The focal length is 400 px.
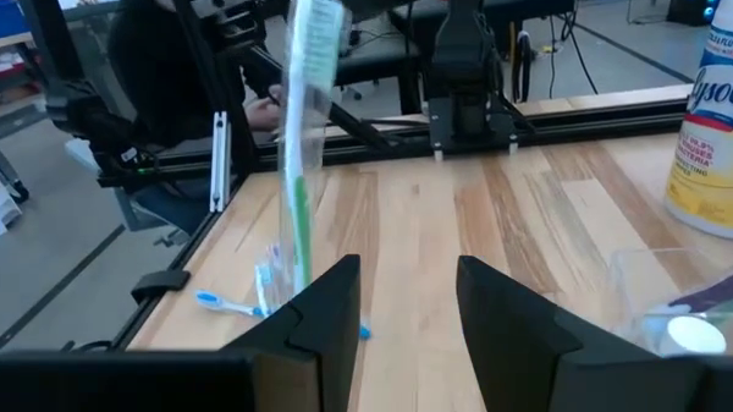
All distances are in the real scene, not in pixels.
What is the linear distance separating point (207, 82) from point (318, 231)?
0.945ft

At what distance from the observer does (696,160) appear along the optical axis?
1.171 feet

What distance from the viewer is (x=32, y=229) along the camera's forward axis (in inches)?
96.96

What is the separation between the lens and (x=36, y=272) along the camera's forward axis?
2059 millimetres

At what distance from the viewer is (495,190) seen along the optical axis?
1.638 feet

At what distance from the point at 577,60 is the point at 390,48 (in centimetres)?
315.7

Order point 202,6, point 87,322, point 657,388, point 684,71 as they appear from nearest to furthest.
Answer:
1. point 657,388
2. point 202,6
3. point 87,322
4. point 684,71

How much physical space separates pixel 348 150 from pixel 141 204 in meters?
0.987

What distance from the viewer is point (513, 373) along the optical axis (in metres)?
0.072

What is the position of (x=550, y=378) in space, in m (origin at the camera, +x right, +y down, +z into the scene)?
(0.028, 0.026, 0.060)

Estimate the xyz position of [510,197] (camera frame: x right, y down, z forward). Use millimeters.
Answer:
(175, -10, 481)

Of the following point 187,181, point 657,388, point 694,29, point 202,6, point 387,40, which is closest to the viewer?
point 657,388

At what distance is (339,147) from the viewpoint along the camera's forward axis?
0.654 metres

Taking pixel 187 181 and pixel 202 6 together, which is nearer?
pixel 202 6

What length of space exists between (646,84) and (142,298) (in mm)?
3466

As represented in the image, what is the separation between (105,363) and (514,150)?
591mm

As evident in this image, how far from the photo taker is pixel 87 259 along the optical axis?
2.079 metres

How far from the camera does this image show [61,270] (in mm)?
2030

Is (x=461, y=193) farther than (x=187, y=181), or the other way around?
(x=187, y=181)

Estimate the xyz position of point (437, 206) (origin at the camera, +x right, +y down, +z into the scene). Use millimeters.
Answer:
(89, 0, 492)

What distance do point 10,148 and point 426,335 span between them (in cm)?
511.5

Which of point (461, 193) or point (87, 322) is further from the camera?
point (87, 322)

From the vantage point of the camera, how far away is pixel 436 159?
59.1 cm
